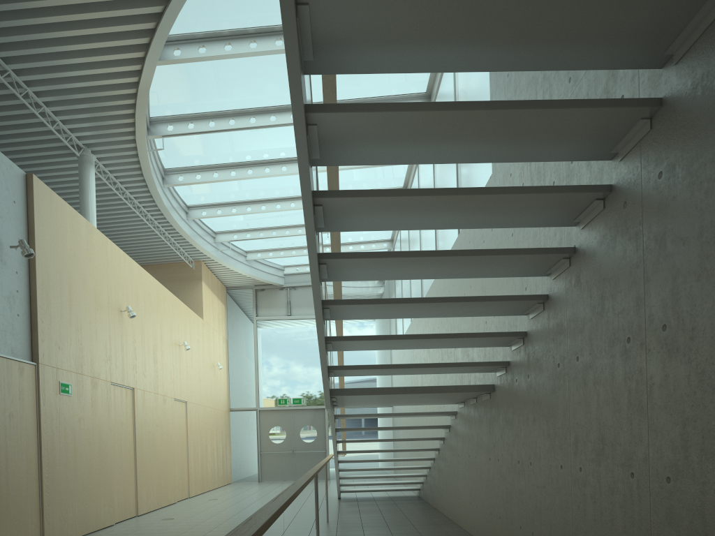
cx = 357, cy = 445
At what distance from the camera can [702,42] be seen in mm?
2226

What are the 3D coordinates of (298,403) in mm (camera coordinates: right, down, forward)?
(-1708, -1209, 17170)

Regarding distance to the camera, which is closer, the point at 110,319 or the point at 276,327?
the point at 110,319

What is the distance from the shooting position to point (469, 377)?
653 cm

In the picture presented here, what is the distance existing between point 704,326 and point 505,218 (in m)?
1.42

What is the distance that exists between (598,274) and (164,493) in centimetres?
914

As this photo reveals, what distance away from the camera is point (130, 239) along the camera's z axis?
40.0 ft

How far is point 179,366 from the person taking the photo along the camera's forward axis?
12.0 metres

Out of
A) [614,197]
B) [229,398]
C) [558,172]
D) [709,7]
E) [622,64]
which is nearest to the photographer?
[709,7]

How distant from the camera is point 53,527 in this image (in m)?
6.68

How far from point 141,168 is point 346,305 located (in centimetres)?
697

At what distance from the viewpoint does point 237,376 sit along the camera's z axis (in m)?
17.2

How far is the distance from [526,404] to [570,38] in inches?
102

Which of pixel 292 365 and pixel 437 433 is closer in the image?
pixel 437 433

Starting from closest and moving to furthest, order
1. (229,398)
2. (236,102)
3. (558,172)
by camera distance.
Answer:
(558,172)
(236,102)
(229,398)

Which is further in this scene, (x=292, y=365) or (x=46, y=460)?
(x=292, y=365)

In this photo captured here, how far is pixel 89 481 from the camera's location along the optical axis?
300 inches

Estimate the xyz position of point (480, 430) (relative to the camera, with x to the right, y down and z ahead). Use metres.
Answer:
(1.26, -0.15, 6.06)

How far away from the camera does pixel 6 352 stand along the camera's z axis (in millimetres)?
5977

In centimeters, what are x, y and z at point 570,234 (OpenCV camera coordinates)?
(128, -127, 355)

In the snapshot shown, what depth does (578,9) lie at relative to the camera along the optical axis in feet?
7.04

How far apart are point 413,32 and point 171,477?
997 centimetres

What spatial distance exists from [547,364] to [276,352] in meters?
13.8
